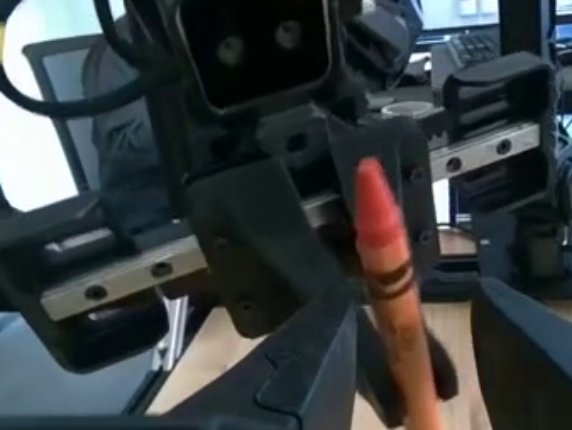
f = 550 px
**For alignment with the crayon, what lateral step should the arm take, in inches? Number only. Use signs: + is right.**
-0.3

